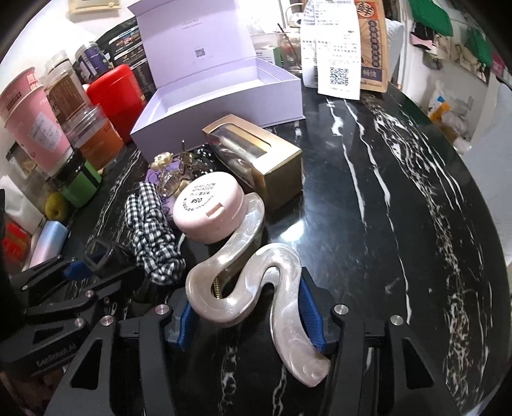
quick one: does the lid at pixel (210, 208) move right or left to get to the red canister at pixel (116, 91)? Left.
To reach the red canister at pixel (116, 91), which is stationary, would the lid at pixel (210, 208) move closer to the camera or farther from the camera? Farther.
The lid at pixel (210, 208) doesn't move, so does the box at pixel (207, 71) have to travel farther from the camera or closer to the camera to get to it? Closer.
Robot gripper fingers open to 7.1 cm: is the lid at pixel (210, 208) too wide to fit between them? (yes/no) No.
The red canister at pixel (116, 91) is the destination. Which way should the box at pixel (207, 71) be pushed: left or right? Left.
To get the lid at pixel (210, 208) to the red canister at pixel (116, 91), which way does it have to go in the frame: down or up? Up.
